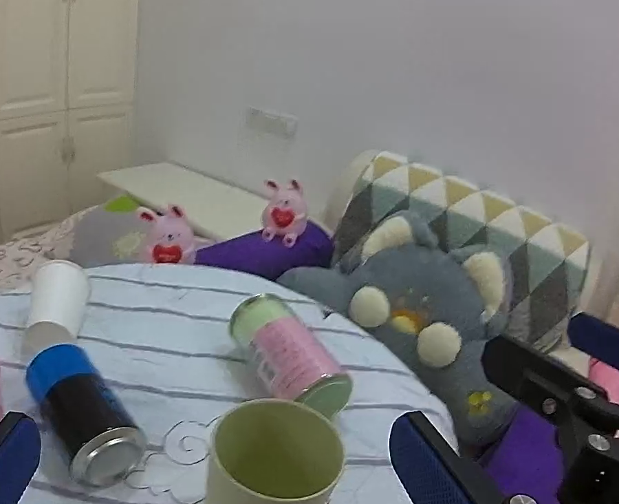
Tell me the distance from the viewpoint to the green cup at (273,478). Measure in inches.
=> 10.5 inches
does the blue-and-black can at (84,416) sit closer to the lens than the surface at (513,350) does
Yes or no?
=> no
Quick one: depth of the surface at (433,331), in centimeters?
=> 86.3 centimeters
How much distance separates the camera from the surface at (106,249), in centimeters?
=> 120.7 centimeters
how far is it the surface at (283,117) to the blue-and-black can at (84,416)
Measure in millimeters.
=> 1389 millimeters
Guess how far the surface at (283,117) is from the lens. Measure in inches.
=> 59.0 inches
